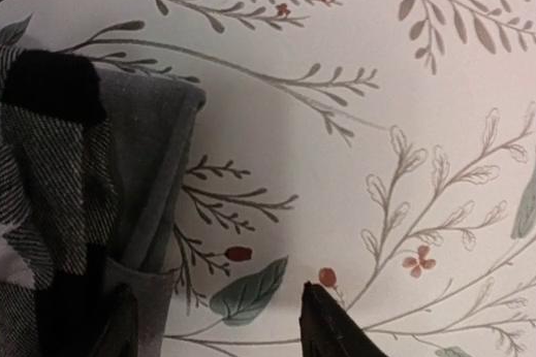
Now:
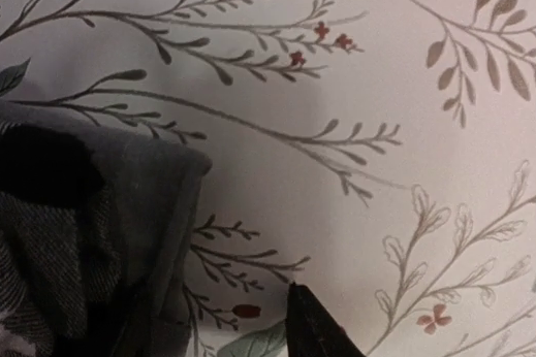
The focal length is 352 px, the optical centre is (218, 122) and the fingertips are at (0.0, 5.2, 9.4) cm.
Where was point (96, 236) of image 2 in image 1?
[97, 167]
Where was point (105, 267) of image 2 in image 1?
[102, 205]
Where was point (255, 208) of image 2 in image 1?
[246, 148]
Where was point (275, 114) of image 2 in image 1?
[263, 58]
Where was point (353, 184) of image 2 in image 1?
[336, 123]
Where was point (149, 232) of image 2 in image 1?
[144, 171]
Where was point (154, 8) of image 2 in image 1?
out of view
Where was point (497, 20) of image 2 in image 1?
out of view
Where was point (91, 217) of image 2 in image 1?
[93, 147]
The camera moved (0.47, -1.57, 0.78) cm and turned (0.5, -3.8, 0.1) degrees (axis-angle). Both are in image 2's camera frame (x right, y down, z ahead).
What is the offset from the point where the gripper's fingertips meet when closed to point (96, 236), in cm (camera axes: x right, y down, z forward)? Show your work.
Same point in image 1: (97, 167)
Lens distortion: too large to triangulate
Estimated depth ≈ 8.2 cm
Right of the camera ≈ -3.1 cm
Down from the camera ≈ 2.9 cm
From the fingertips = (right, down, depth) − fingertips = (-3.1, 2.9, 8.2) − (0.0, 5.2, 9.4) = (-3.1, -2.3, -1.2) cm
Between the fingers? no
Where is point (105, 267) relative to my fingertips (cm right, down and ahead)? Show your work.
Same point in image 1: (102, 205)
Lens distortion: too large to triangulate
Estimated depth ≈ 8.4 cm
Right of the camera ≈ -2.9 cm
Down from the camera ≈ 3.8 cm
From the fingertips = (right, down, depth) − fingertips = (-2.9, 3.8, 8.4) − (0.0, 5.2, 9.4) = (-2.9, -1.4, -1.0) cm
Between the fingers? maybe
